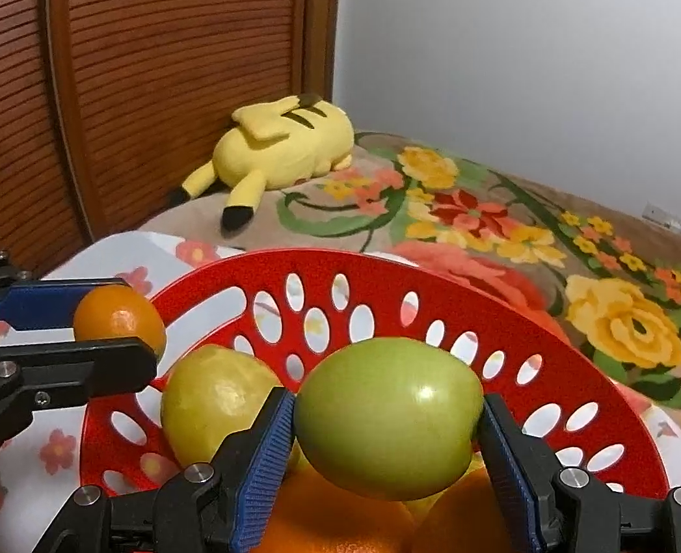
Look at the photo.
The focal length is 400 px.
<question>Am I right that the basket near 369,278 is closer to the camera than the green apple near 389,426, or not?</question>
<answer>No.</answer>
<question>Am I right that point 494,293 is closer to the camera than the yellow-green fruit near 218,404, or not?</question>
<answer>No.</answer>
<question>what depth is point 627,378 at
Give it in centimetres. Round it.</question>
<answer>59 cm.</answer>
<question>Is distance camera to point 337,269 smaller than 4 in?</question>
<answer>No.</answer>
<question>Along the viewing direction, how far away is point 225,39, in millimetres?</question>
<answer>834 mm.</answer>
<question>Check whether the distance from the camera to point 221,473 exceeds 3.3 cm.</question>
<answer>Yes.</answer>
